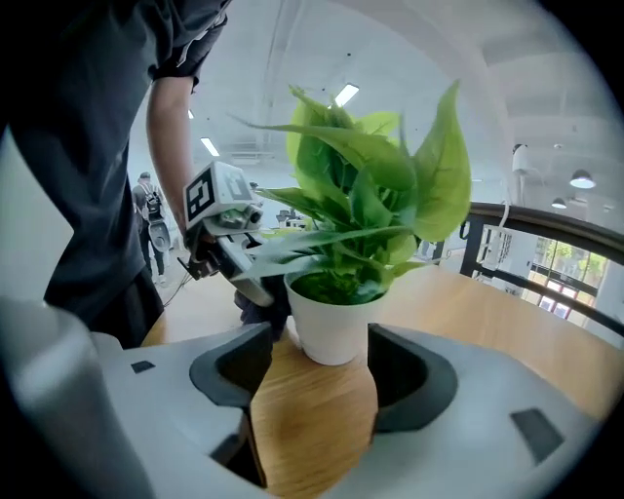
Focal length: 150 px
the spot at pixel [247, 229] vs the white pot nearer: the white pot
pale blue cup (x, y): pale blue cup not visible
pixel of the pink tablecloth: not in the image
